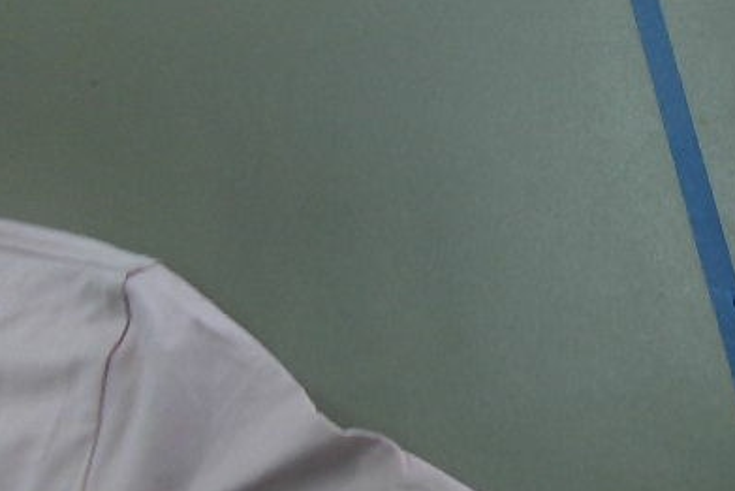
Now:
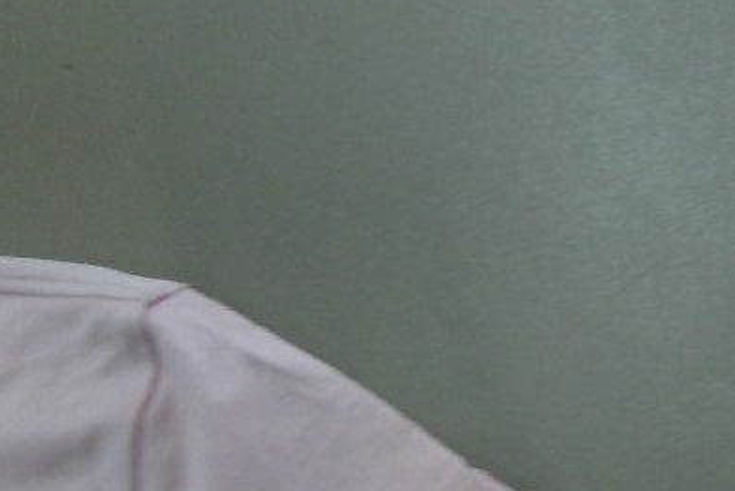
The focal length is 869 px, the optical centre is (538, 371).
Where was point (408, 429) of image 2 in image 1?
[299, 387]
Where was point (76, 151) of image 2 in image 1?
[89, 154]
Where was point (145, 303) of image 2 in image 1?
[127, 273]
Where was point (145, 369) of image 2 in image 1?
[120, 321]
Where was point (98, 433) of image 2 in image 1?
[79, 364]
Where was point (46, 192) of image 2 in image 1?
[63, 183]
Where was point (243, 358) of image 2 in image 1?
[189, 322]
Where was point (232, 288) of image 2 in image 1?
[189, 270]
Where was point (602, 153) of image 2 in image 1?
[471, 202]
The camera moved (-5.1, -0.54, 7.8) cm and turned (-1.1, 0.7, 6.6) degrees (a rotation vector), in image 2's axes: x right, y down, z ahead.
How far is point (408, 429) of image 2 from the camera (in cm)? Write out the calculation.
Match in image 1: (299, 387)
Lens distortion: small
With the camera's turn undone = (299, 387) rotated by (1.1, -0.7, -6.6) degrees = (290, 398)
Parallax in x = 290 - 408 = -118 px
Pixels from centre = 290 - 538 = -248 px
Depth = (focal length · move right - pixels from centre · move ahead) / parallax = (869 · (-5.1) - (-248) · 7.8) / (-118) = (-4431.9 - (-1934.4)) / (-118) = -2497.5 / (-118) = 21.2 cm
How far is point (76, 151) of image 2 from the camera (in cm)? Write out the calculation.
Match in image 1: (89, 154)
Lens distortion: small
With the camera's turn undone = (89, 154) rotated by (1.1, -0.7, -6.6) degrees = (50, 189)
Parallax in y = 189 - 151 = 38 px
Pixels from centre = 189 - 371 = -182 px
Depth = (focal length · move down - pixels from centre · move ahead) / parallax = (869 · (-0.54) - (-182) · 7.8) / 38 = (-469.26 - (-1419.6)) / 38 = 950.34 / 38 = 25.0 cm
